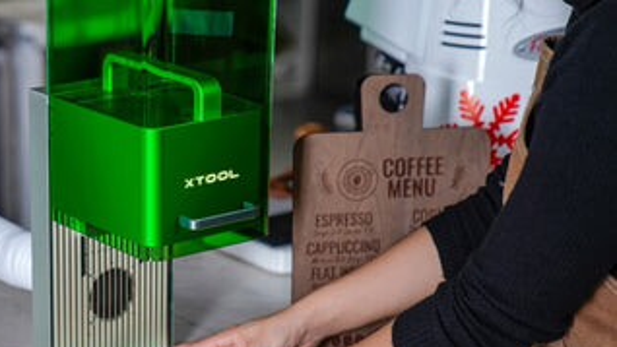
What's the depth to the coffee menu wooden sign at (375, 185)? 215.2cm
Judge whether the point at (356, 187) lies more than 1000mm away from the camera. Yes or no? Yes
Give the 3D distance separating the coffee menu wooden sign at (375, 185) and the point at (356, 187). 2.0cm
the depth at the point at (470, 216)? 211.0cm
